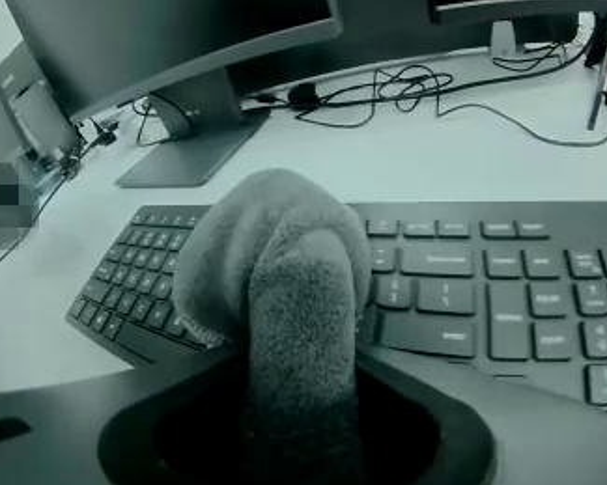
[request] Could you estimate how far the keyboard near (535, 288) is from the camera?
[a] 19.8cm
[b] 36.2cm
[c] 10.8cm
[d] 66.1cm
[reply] c
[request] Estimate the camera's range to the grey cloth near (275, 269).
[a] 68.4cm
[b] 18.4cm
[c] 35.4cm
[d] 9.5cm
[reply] d
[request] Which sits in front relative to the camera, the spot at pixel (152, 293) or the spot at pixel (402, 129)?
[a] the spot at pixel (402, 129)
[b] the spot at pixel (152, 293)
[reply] b
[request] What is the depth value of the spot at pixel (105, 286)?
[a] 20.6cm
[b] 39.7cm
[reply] a
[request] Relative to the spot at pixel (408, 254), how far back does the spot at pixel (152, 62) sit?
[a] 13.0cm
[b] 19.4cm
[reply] a
